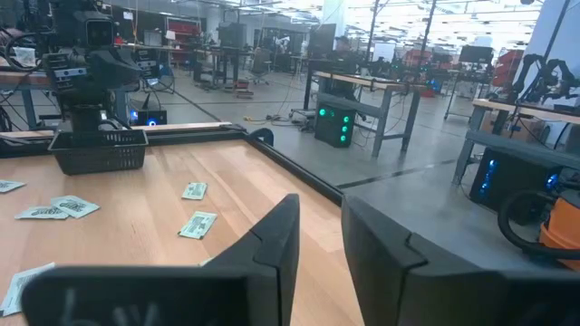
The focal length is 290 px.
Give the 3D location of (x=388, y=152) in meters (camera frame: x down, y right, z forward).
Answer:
(-0.099, 1.213, 3.536)

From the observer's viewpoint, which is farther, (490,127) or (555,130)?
(490,127)

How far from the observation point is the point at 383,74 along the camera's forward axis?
3.179 metres

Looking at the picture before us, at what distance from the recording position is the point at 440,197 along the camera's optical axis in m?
2.558

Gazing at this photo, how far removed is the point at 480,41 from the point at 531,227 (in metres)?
2.713

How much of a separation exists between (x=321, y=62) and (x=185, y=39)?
219.9 cm

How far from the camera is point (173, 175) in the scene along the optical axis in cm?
57.2

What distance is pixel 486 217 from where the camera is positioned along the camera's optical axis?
2.303 meters

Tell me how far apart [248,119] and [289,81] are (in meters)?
1.641

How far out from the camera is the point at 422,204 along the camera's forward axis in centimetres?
241.7

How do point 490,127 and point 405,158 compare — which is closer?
point 490,127

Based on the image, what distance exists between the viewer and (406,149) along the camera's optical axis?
144.79 inches

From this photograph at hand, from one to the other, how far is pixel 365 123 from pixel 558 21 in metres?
2.179

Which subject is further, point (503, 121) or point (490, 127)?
point (490, 127)

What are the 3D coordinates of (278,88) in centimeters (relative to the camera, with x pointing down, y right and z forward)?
(-121.2, -15.4, 490.4)

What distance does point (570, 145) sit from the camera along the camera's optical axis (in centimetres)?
234.5

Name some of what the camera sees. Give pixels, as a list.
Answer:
- black mesh basket (100,149)

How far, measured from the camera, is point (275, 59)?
475.7cm
